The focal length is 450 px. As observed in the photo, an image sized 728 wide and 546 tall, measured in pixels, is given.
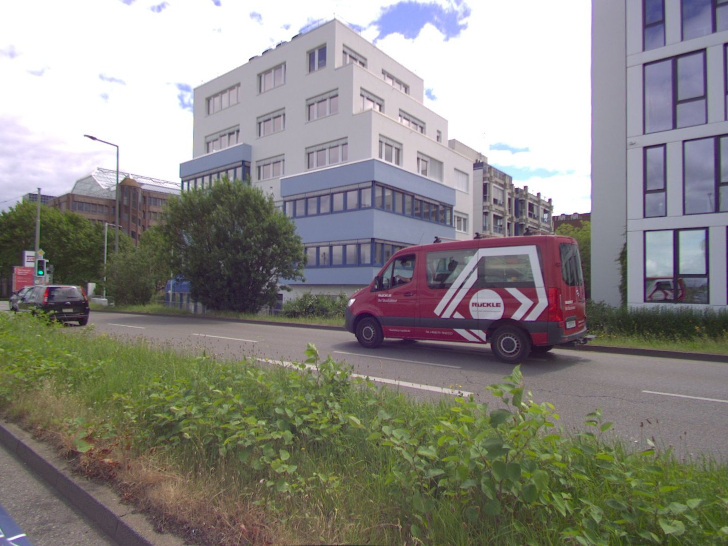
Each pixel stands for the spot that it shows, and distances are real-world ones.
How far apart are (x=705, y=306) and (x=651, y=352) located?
1199 cm

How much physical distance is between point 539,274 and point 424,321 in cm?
236

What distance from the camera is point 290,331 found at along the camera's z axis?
47.9 ft

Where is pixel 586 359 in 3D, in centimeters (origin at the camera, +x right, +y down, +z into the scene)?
(410, 156, 863)

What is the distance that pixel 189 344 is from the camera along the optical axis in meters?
11.1

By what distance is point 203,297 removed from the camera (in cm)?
2017

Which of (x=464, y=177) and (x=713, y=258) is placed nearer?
(x=713, y=258)

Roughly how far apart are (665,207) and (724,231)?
6.99 ft

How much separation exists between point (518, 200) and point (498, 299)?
6368 centimetres

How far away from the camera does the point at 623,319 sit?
7.67 m

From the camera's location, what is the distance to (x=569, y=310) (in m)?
7.83

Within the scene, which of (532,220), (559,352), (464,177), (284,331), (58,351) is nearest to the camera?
(58,351)

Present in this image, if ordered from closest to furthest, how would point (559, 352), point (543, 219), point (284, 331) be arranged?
point (559, 352)
point (284, 331)
point (543, 219)

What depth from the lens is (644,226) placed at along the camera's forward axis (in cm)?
1985

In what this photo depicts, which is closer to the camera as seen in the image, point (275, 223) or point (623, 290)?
point (623, 290)

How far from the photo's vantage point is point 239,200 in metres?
19.4

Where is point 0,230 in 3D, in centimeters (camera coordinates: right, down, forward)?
(-5380, -610, 6428)

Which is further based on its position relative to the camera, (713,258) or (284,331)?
(713,258)

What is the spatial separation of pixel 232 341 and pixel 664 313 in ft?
54.1

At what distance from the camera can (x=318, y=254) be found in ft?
106

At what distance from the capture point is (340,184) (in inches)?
1221

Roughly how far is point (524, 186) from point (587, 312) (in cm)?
6518

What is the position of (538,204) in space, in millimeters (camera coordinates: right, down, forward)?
(27352, -10453, 72946)
